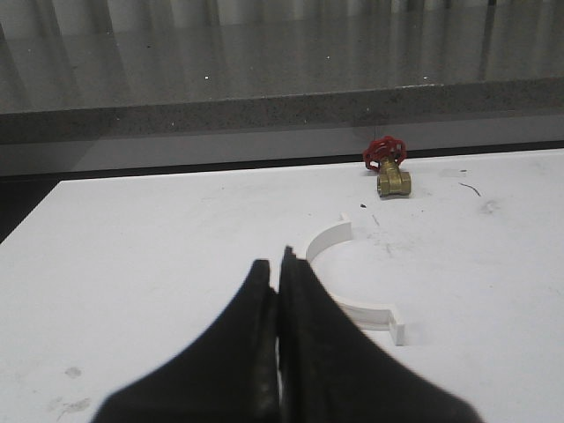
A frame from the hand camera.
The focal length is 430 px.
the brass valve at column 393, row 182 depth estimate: 47 centimetres
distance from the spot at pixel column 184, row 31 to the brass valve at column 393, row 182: 77 centimetres
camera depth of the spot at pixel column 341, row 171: 55 centimetres
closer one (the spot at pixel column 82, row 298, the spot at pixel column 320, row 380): The spot at pixel column 320, row 380
